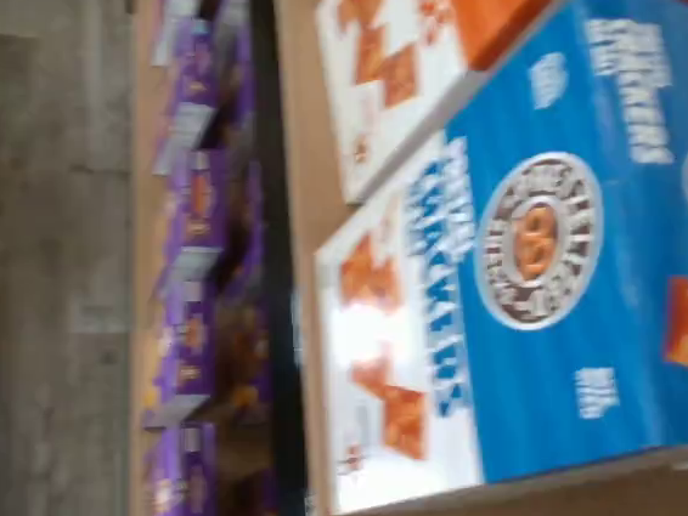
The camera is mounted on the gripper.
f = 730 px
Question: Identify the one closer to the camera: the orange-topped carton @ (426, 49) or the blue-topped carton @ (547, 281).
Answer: blue-topped carton

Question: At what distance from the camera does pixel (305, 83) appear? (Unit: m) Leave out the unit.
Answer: 0.461

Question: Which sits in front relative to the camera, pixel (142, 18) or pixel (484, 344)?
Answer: pixel (484, 344)

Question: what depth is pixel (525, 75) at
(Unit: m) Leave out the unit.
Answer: 0.253

